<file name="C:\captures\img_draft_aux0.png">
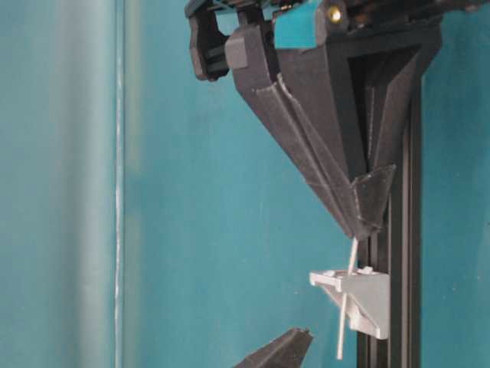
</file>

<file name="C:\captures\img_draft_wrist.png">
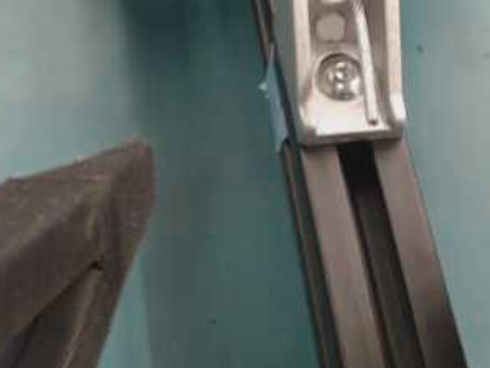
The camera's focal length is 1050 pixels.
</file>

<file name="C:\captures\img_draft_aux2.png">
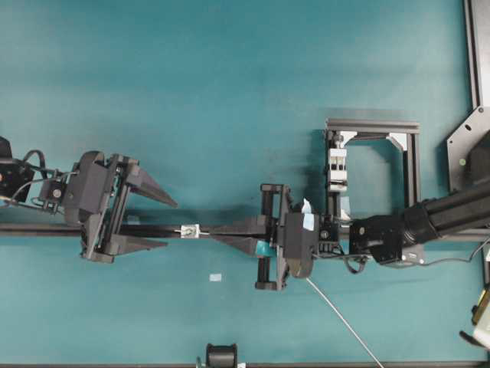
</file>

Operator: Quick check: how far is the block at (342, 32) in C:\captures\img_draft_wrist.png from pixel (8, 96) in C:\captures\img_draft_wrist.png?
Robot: About 7.9 cm.
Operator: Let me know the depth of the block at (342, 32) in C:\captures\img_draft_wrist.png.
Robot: About 18.7 cm.
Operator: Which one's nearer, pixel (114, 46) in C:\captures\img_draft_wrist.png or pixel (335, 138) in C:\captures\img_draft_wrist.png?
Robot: Pixel (335, 138) in C:\captures\img_draft_wrist.png.
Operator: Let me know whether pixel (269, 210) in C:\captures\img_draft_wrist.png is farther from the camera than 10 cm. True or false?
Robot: True.
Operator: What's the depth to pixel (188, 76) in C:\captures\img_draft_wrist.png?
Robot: About 23.3 cm.
